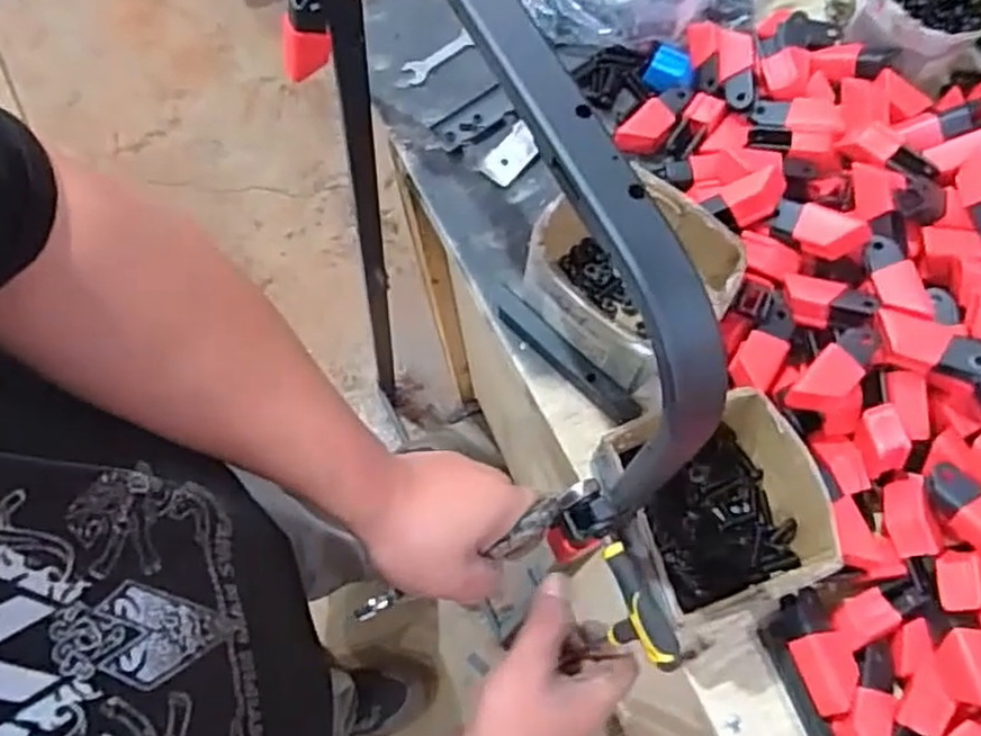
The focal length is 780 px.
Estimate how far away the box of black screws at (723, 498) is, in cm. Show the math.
Opposite edges: (641, 417), (739, 611)
True span ≈ 16.6 cm
Span in pixels = √((739 - 641)² + (611 - 417)²) = 217 px
Distance = focal length · true span / span in pixels = 780 · 16.6 / 217 = 59.7 cm
